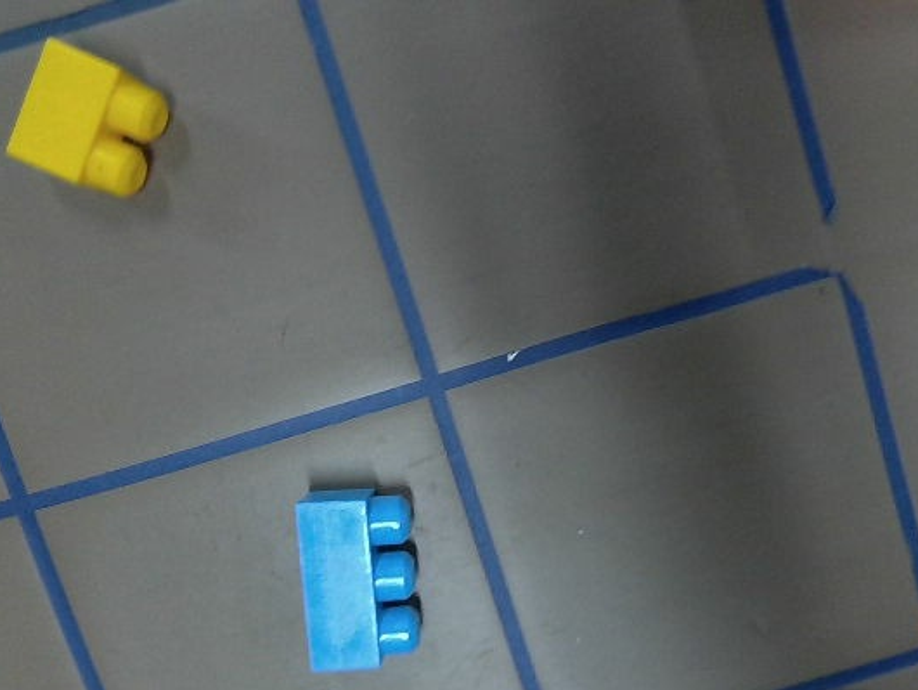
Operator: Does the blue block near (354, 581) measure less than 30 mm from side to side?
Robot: No
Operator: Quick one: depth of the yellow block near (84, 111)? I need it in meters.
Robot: Roughly 0.397 m
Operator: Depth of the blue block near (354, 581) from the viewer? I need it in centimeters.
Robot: Roughly 43.0 cm
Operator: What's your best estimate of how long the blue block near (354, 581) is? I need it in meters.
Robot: Roughly 0.097 m
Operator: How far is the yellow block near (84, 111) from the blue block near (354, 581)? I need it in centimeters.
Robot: Roughly 27.3 cm
